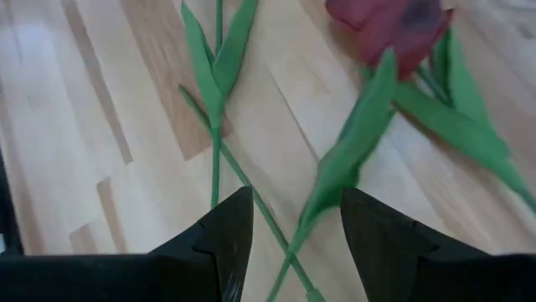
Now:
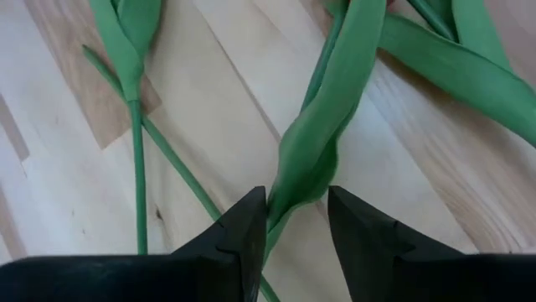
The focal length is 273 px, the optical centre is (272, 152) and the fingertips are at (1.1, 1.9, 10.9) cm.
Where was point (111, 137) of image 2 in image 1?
[193, 153]
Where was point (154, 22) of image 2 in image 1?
[234, 76]
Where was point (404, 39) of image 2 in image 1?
[416, 100]
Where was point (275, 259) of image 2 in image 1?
[310, 251]
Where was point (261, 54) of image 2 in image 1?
[311, 102]
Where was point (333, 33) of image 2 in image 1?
[363, 93]
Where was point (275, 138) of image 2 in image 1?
[315, 160]
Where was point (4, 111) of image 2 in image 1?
[117, 127]
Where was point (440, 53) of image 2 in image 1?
[442, 112]
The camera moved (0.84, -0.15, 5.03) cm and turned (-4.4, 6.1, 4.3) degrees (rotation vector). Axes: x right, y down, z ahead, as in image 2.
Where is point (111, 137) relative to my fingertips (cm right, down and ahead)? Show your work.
Same point in image 1: (193, 153)
Lens distortion: small
Without the rotation = (193, 153) rotated by (4.4, -6.1, -4.3) degrees = (160, 139)
Disparity in x = 160 − 111 = 49 px
Pixels from centre = 160 − 272 = -112 px
Depth = (focal length × move right − pixels from centre × move ahead) / disparity = (273 × 0.84 − (-112) × 5.03) / 49 = (229.32 − (-563.36)) / 49 = 792.68 / 49 = 16.2 cm
Right of the camera = (x − centre x) × depth / focal length = (111 − 272) × 16.2 / 273 = -9.6 cm
Down from the camera = (y − centre y) × depth / focal length = (137 − 152) × 16.2 / 273 = -0.9 cm
From the fingertips = (right, down, depth) − fingertips = (-9.6, -0.9, 16.2) − (1.1, 1.9, 10.9) = (-10.7, -2.8, 5.3) cm
If I closed now, would that point be between the fingertips? no
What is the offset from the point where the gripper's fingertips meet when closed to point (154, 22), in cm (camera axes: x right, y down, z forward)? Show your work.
Same point in image 1: (234, 76)
Lens distortion: small
Without the rotation = (234, 76) rotated by (4.4, -6.1, -4.3) degrees = (196, 55)
Disparity in x = 196 − 154 = 42 px
Pixels from centre = 196 − 272 = -76 px
Depth = (focal length × move right − pixels from centre × move ahead) / disparity = (273 × 0.84 − (-76) × 5.03) / 42 = (229.32 − (-382.28)) / 42 = 611.6 / 42 = 14.6 cm
Right of the camera = (x − centre x) × depth / focal length = (154 − 272) × 14.6 / 273 = -6.3 cm
Down from the camera = (y − centre y) × depth / focal length = (22 − 152) × 14.6 / 273 = -7.0 cm
From the fingertips = (right, down, depth) − fingertips = (-6.3, -7.0, 14.6) − (1.1, 1.9, 10.9) = (-7.4, -8.9, 3.7) cm
If I closed now, would that point be between the fingertips? no
